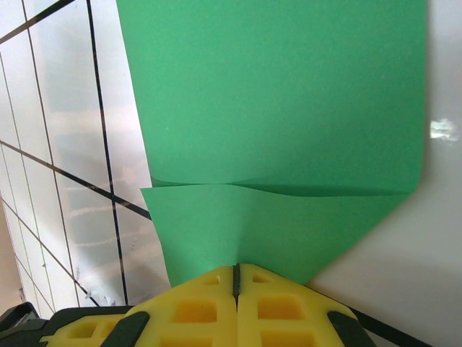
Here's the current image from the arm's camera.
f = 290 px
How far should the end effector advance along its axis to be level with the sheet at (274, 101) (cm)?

0.6 cm.

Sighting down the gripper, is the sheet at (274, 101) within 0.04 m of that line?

Nope.

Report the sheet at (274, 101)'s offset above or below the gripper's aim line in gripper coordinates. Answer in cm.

Up by 5.7 cm.

